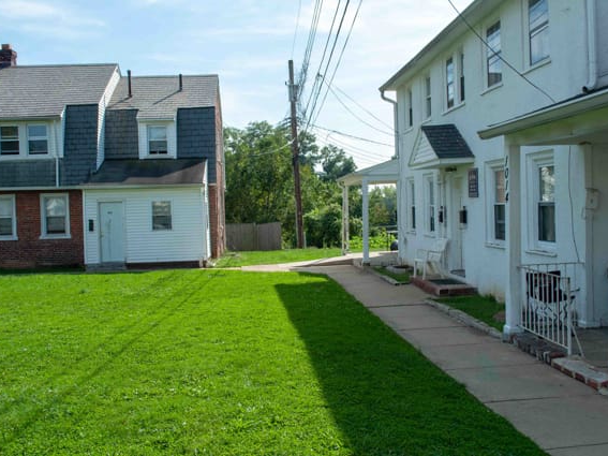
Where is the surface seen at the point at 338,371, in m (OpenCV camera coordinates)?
(0.39, 1.63, 6.75)

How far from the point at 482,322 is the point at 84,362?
5.83 meters

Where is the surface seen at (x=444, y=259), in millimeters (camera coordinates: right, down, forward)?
(3325, 737, 14145)

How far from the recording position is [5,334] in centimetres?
919

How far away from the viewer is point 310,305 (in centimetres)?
1142

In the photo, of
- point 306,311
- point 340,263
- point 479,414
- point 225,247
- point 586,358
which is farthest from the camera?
point 225,247

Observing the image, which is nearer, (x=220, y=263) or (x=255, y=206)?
(x=220, y=263)

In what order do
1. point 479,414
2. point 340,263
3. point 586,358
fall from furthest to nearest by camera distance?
1. point 340,263
2. point 586,358
3. point 479,414

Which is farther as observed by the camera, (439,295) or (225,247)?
(225,247)

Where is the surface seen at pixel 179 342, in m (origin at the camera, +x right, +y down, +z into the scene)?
(-1.75, 1.62, 8.35)

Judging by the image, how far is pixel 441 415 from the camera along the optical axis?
5366mm

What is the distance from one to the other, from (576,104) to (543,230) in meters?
4.08

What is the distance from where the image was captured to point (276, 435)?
4.98m

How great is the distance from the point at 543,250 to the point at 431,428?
5.43 m

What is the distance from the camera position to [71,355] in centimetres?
772

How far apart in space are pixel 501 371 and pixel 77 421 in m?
4.56

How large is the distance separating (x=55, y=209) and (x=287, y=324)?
14784mm

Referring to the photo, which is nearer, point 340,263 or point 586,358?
point 586,358

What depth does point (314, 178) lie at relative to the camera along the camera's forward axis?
1834 inches

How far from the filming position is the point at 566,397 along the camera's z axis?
19.3 ft

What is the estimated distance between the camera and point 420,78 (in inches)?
633

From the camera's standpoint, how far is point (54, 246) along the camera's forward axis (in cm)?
2096

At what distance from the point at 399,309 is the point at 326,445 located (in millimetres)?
6542
